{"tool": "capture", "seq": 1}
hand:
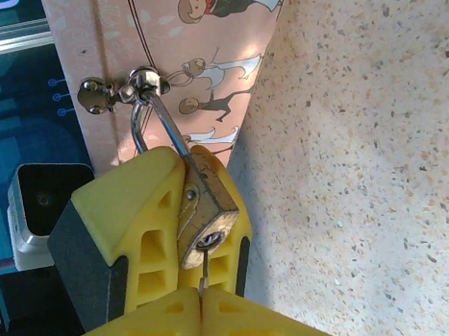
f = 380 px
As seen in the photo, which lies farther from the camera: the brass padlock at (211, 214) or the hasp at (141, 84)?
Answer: hasp
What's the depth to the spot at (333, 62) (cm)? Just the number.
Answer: 16.4
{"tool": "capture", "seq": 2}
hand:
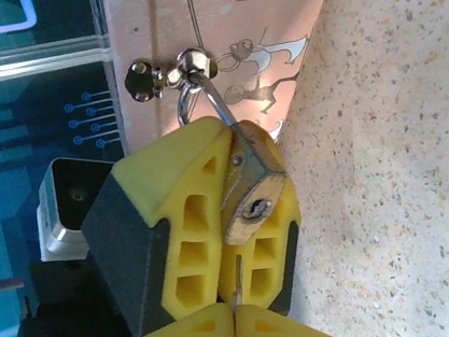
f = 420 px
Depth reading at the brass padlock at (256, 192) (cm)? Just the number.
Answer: 12.0
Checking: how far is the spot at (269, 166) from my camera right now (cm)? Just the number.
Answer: 12.0
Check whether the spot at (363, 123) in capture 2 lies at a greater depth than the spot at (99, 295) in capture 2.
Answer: yep
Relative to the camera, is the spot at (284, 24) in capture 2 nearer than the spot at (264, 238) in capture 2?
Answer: nope
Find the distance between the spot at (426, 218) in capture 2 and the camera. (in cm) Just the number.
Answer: 16.6
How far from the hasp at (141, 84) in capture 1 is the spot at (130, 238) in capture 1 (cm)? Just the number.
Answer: 6.7
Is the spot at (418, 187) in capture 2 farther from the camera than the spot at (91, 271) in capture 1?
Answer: yep
